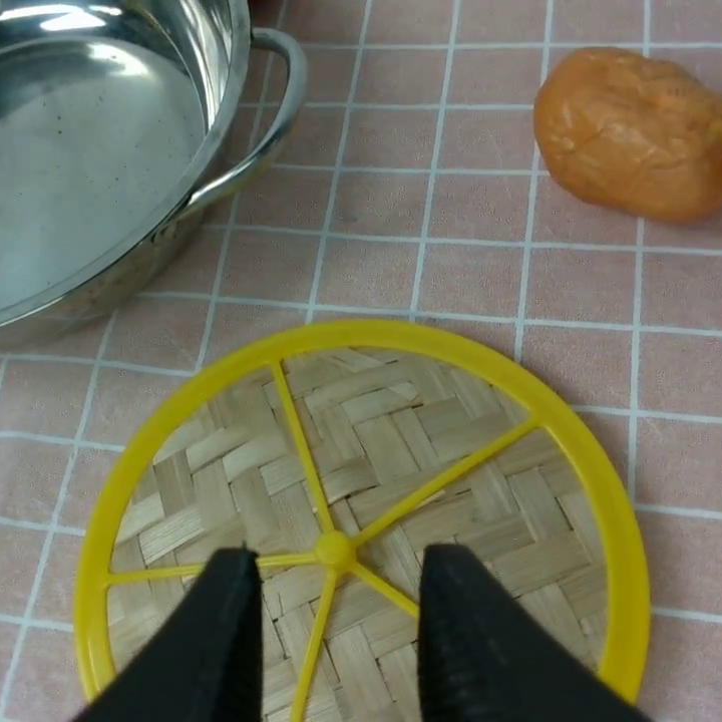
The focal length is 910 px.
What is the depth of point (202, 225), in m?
0.47
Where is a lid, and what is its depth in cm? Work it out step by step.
Location: (368, 450)
Edge pixels: (89, 520), (637, 520)
Size in the image = 637 - 89 = 548 px
Physical size ≈ 22.4 cm
Depth = focal length * physical size / size in the image = 910 * 22.4 / 548 = 37.2 cm
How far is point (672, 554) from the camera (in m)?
0.35
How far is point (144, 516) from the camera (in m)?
0.39
